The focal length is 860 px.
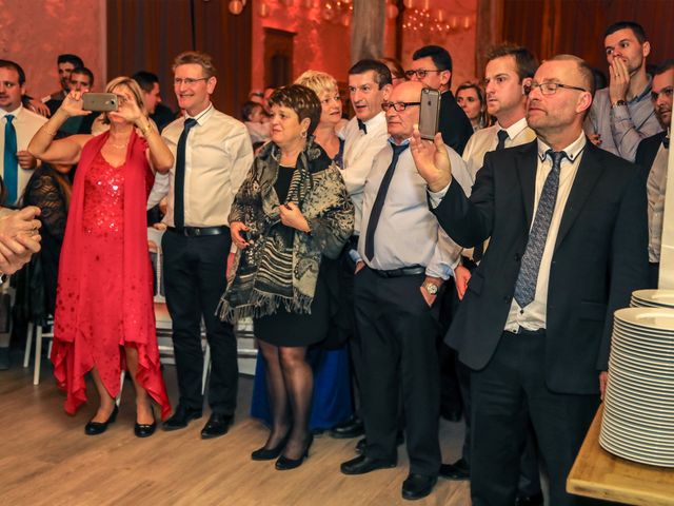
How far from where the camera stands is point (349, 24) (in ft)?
42.5

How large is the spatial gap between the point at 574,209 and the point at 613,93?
4.49 feet

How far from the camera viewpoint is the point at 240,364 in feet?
17.4

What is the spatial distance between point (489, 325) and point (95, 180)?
2196 mm

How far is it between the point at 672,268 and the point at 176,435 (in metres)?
2.80

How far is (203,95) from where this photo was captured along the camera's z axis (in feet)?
13.8

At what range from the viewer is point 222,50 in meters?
10.6

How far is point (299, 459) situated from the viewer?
379 centimetres

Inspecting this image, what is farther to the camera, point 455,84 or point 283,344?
point 455,84

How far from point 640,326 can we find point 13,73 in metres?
4.56

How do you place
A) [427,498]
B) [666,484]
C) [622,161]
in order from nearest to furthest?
[666,484] < [622,161] < [427,498]

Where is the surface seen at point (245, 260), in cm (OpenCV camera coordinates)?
(-40, 3, 376)

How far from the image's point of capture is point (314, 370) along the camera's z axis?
4.23 metres

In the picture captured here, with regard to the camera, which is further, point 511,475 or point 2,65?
point 2,65

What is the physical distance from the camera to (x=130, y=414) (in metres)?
4.43

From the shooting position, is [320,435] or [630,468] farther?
[320,435]

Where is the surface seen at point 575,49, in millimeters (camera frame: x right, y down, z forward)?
(2899, -2477, 10492)

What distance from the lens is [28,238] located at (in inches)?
75.9

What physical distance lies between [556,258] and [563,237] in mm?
65

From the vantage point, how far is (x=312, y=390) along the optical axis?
3.81m

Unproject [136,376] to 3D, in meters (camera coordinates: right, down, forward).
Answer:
(-0.97, 0.60, 4.18)

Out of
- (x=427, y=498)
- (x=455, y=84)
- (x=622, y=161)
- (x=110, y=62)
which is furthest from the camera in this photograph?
(x=455, y=84)

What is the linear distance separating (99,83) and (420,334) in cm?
646
